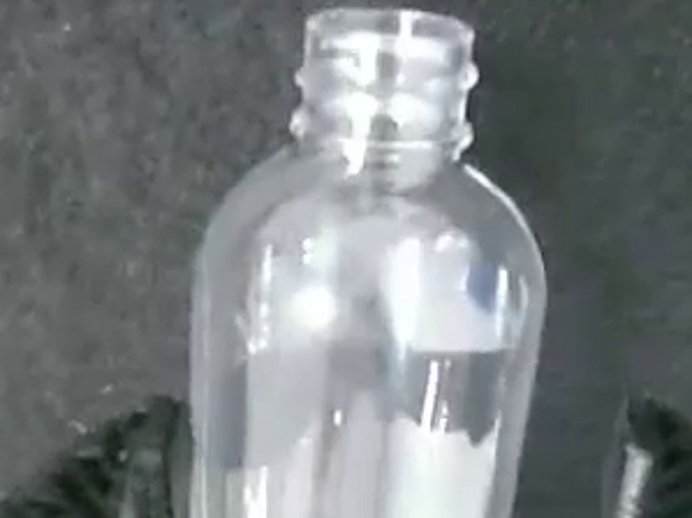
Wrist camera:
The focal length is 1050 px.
What's the distance from my viewpoint to the spot at pixel (17, 297), in mm? Use a full sentence.
The spot at pixel (17, 297) has a depth from the camera of 151 mm.
Estimate the distance from the camera to the spot at pixel (5, 107). Answer in mm. Use a full sentence.
The spot at pixel (5, 107) lies at roughly 140 mm from the camera.
Depth of the spot at pixel (149, 77) from the viewer, in mm? Use a full sentence.
The distance between the lens and the spot at pixel (149, 77) is 139 mm.
Estimate the camera's range to the spot at pixel (595, 385). Answer in mm. Use a full sentence.
The range from the camera to the spot at pixel (595, 385) is 157 mm.
